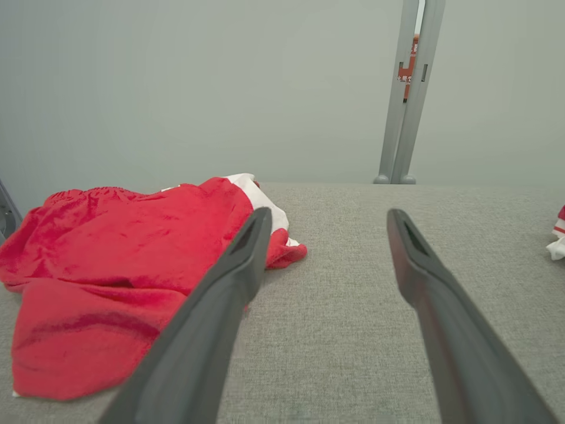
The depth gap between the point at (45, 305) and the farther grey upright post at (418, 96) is 40 centimetres.
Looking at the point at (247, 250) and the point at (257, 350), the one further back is the point at (257, 350).
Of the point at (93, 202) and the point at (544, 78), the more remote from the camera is the point at (544, 78).
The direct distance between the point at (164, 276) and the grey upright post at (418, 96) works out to 61 centimetres.
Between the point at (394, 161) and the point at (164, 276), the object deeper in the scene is the point at (394, 161).
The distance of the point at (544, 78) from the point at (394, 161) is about 36 centimetres.
